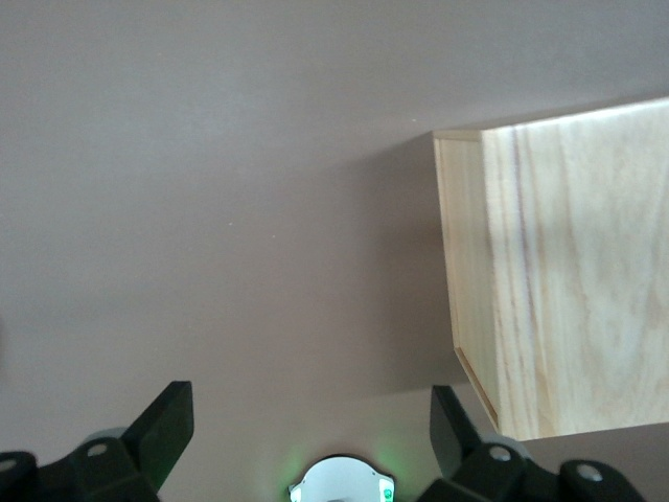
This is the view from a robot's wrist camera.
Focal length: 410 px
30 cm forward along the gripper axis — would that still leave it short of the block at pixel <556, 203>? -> Nope
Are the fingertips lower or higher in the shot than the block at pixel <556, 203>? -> Lower
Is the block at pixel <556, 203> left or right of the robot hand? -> Right
